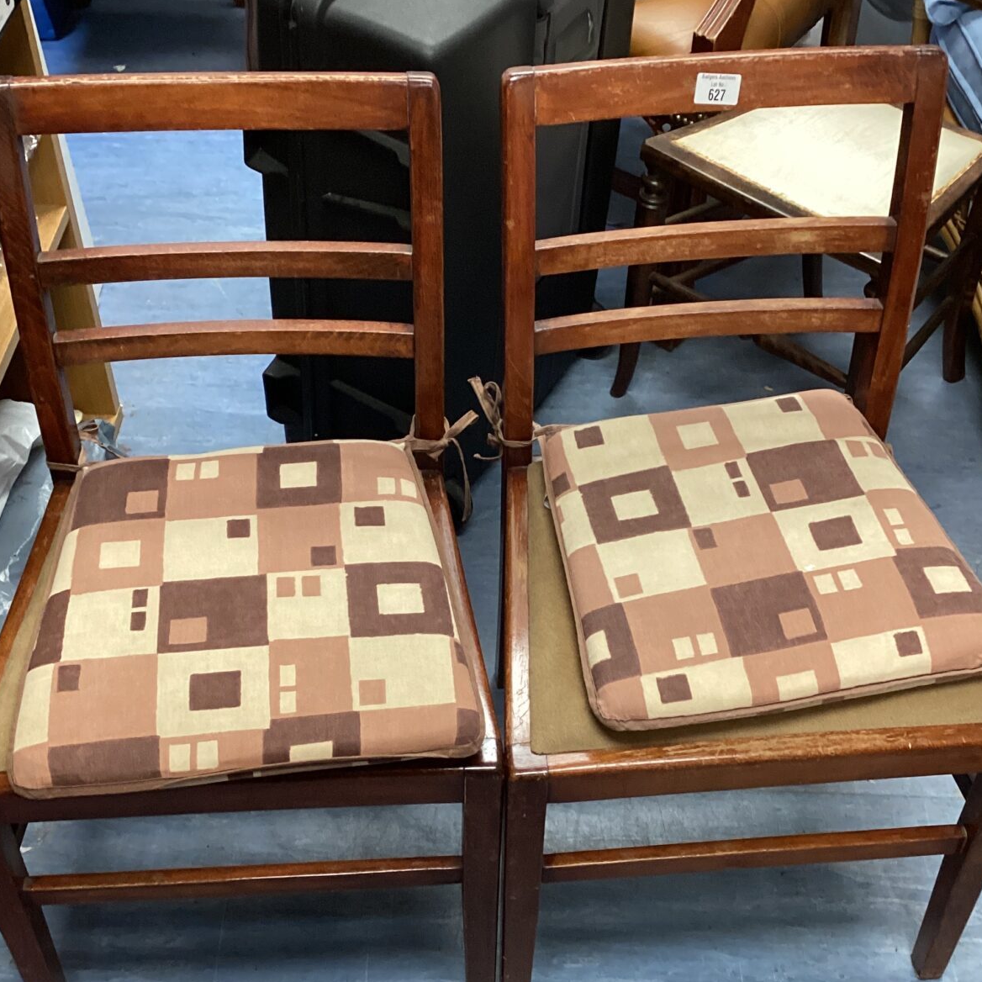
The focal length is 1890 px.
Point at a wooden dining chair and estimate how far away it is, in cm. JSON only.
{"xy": [736, 532], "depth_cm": 163.0}
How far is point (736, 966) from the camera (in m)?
1.84
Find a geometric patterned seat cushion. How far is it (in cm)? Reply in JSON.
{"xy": [756, 565], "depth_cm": 160.5}
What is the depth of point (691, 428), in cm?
173.2
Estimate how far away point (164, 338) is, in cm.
168.4
